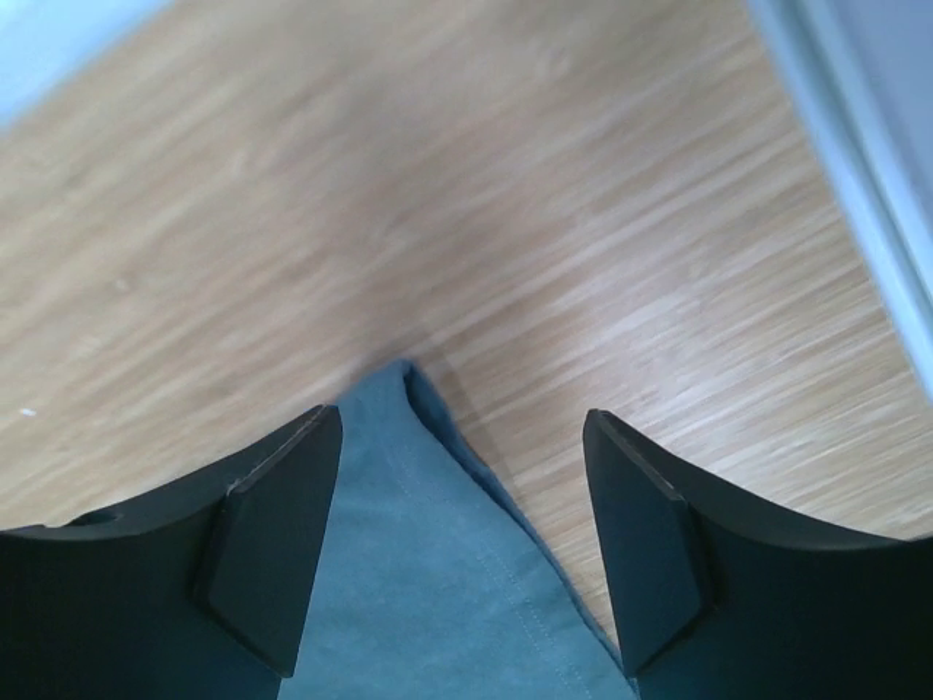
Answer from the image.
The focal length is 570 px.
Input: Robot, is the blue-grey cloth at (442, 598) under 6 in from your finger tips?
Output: Yep.
